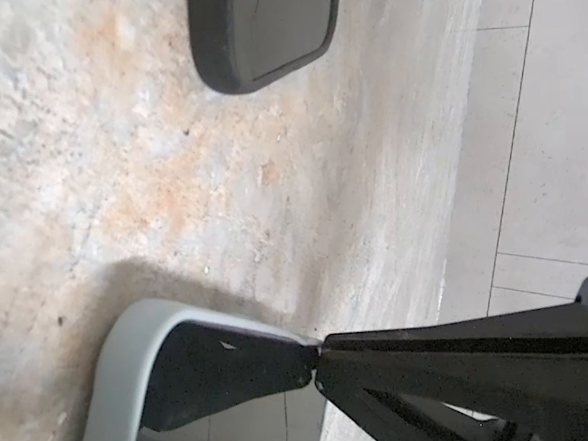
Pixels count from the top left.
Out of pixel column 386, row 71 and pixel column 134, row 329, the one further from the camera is pixel column 386, row 71.
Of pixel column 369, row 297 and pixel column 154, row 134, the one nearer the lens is pixel column 154, row 134.
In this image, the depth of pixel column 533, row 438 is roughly 17.3 cm.
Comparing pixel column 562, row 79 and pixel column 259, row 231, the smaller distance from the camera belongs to pixel column 259, row 231.
